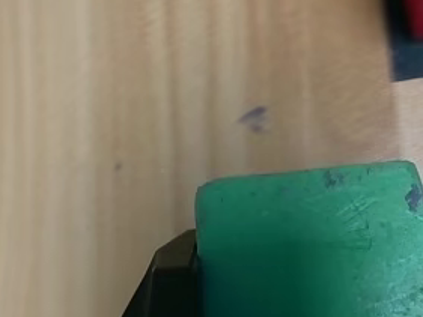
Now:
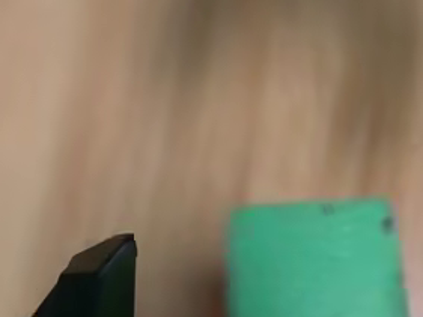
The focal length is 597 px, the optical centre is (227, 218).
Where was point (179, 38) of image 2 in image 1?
out of view
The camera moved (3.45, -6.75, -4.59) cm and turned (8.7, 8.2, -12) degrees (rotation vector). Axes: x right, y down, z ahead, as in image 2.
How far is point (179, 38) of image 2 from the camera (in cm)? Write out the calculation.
In image 1: out of view, so can't triangulate
Depth by eye ≈ 25.7 cm
